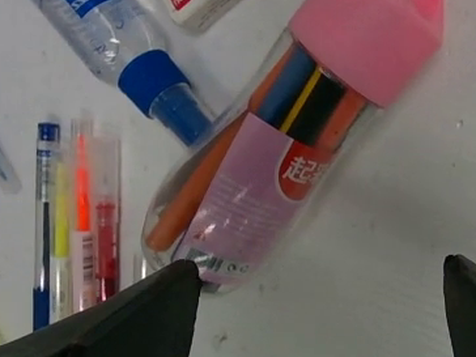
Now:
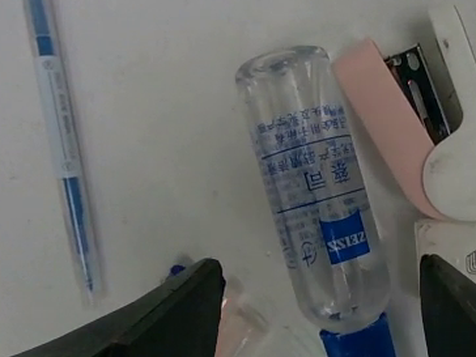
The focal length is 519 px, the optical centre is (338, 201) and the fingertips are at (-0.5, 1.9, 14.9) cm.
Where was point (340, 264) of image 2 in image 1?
[89, 15]
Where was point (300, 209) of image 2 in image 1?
out of view
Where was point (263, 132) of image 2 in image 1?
out of view
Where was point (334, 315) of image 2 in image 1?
[111, 60]
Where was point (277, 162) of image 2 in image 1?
out of view
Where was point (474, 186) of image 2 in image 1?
out of view
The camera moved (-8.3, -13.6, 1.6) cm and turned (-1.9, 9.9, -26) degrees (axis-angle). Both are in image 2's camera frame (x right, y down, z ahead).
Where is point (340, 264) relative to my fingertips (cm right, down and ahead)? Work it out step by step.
Match in image 1: (89, 15)
Lens distortion: small
With the camera's turn undone = (89, 15) rotated by (1.9, -9.9, 26) degrees = (94, -144)
Shift in y = -144 − 264 = -408 px
Pixels from centre = -144 − 201 = -345 px
Depth = (focal length × move down − pixels from centre × move ahead) / shift = (519 × (-13.6) − (-345) × 1.6) / (-408) = (-7058.4 − (-552)) / (-408) = -6506.4 / (-408) = 15.9 cm
Right of the camera = (x − centre x) × depth / focal length = (340 − 338) × 15.9 / 519 = 0.1 cm
Down from the camera = (y − centre y) × depth / focal length = (264 − 201) × 15.9 / 519 = 1.9 cm
From the fingertips = (right, down, depth) − fingertips = (0.1, 1.9, 15.9) − (-0.5, 1.9, 14.9) = (0.6, 0.0, 1.0) cm
Is that point where the fingertips would close? maybe
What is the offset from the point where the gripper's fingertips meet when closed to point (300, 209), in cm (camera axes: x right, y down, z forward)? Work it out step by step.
Match in image 1: out of view, so can't triangulate
Estimated depth ≈ 15.6 cm
Right of the camera = (x − centre x) × depth / focal length = (300 − 338) × 15.6 / 519 = -1.1 cm
Down from the camera = (y − centre y) × depth / focal length = (209 − 201) × 15.6 / 519 = 0.2 cm
From the fingertips = (right, down, depth) − fingertips = (-1.1, 0.2, 15.6) − (-0.5, 1.9, 14.9) = (-0.6, -1.7, 0.7) cm
Is that point where the fingertips would close? no
